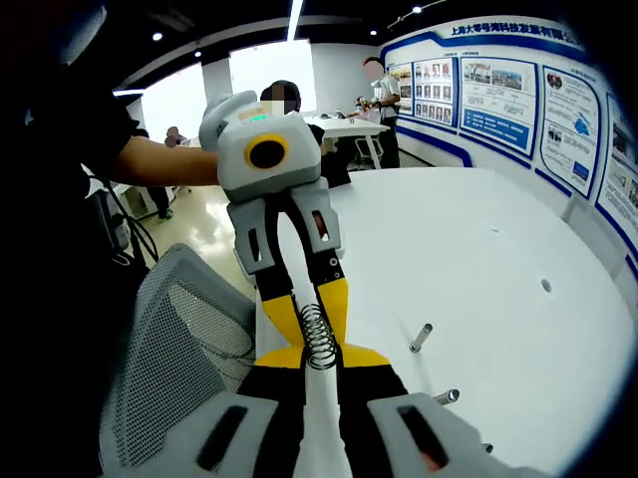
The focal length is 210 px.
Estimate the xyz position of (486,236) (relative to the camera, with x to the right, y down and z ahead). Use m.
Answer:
(0.415, -0.026, 0.412)

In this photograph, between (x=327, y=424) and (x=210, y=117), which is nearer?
(x=210, y=117)

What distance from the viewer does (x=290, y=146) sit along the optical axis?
12.6cm

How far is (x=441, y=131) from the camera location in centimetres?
246.2

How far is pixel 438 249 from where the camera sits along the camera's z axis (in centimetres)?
39.6

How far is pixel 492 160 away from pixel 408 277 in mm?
2502

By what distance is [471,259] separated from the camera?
1.186 feet

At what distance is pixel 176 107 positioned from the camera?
3061mm

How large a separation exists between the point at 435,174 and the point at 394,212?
40.1 cm

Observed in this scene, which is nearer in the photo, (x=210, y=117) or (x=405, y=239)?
(x=210, y=117)

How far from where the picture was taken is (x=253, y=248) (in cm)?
15.0

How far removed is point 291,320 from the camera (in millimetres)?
132

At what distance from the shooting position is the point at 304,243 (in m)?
0.158

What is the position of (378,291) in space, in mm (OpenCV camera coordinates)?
(92, 74, 334)

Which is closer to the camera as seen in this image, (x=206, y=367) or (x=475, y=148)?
(x=206, y=367)

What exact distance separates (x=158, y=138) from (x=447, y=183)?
18.329 feet

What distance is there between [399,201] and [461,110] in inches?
104.33
